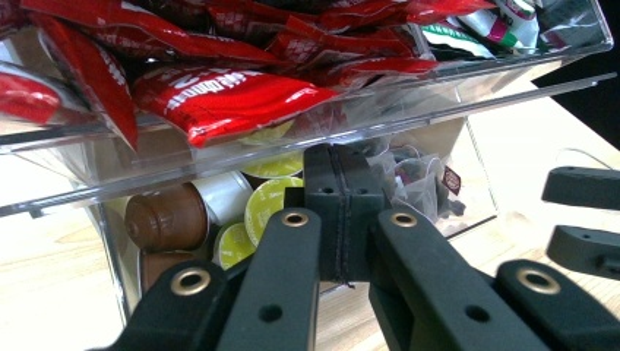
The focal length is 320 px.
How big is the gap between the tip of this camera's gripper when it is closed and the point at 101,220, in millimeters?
120

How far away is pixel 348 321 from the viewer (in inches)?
9.96

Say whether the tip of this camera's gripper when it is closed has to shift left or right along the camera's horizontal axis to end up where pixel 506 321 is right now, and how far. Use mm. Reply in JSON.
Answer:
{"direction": "right", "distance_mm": 21}

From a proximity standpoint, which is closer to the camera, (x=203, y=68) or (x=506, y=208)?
(x=203, y=68)

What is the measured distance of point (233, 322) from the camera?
1.93 inches

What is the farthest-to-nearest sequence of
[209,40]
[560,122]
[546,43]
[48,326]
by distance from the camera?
[560,122], [48,326], [546,43], [209,40]

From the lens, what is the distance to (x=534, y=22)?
0.151 meters

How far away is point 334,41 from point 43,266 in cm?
27.9

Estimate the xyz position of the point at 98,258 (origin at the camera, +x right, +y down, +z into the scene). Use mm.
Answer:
(-165, 64, 246)

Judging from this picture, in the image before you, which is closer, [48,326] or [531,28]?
[531,28]

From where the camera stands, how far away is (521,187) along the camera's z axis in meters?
0.383

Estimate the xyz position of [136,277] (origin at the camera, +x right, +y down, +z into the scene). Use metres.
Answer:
(-0.088, 0.051, 0.160)

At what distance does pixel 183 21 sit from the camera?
0.086 m

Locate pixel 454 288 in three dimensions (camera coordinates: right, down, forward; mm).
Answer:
(25, 20, 55)

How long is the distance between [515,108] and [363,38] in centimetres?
51.0

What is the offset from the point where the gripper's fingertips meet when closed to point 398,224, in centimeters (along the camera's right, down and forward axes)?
(1.1, 0.4, -3.9)

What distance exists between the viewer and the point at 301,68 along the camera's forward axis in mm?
91

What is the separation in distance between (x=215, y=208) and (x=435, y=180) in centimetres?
17.0

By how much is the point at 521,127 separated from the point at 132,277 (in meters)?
0.509

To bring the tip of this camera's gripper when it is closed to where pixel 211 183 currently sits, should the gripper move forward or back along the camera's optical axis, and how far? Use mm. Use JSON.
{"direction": "forward", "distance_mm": 86}

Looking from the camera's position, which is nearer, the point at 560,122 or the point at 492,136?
the point at 492,136

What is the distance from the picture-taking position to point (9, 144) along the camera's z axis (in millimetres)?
69

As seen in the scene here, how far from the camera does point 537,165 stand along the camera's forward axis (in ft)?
1.350

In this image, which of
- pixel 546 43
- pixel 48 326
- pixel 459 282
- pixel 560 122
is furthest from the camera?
pixel 560 122

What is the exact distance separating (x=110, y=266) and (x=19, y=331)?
12.9 centimetres

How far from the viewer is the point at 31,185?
269mm
